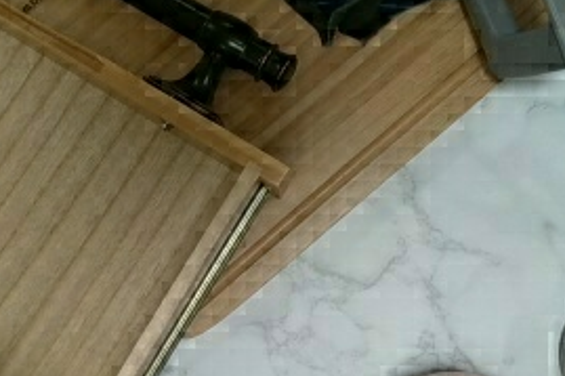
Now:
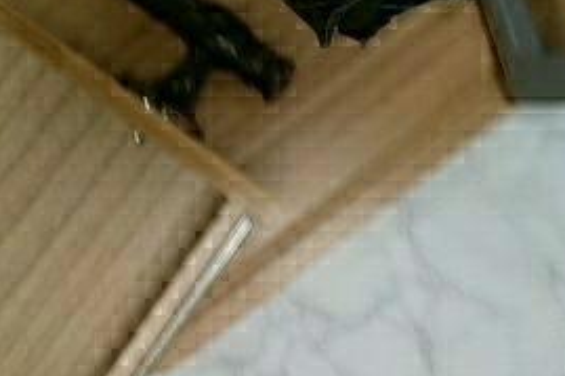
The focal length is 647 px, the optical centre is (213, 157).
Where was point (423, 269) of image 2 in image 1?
[426, 230]
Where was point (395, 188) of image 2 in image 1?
[394, 158]
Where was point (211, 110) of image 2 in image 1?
[228, 107]
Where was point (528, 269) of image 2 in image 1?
[522, 223]
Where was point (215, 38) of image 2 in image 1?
[226, 42]
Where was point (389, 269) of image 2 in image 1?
[396, 232]
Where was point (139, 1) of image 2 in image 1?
[158, 12]
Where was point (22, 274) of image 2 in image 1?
[74, 257]
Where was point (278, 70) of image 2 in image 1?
[281, 63]
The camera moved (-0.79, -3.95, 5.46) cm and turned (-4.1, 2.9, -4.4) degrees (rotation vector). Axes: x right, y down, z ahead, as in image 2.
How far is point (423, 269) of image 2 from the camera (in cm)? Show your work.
Match in image 1: (426, 230)
Lens distortion: small
Corrected for the turn = (426, 230) rotated by (4.1, -2.9, 4.4) degrees = (385, 197)
Parallax in y = 197 − 269 = -72 px
Pixels from centre = 197 − 157 = 40 px
Depth = (focal length × move down − pixels from centre × move ahead) ÷ parallax = (647 × (-3.95) − 40 × 5.46) ÷ (-72) = (-2555.65 − 218.4) ÷ (-72) = -2774.05 ÷ (-72) = 38.5 cm
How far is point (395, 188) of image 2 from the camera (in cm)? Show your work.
Match in image 1: (394, 158)
Lens distortion: small
Corrected for the turn = (394, 158) rotated by (4.1, -2.9, 4.4) degrees = (361, 124)
Parallax in y = 124 − 188 = -64 px
Pixels from centre = 124 − 157 = -33 px
Depth = (focal length × move down − pixels from centre × move ahead) ÷ parallax = (647 × (-3.95) − (-33) × 5.46) ÷ (-64) = (-2555.65 − (-180.18)) ÷ (-64) = -2375.47 ÷ (-64) = 37.1 cm
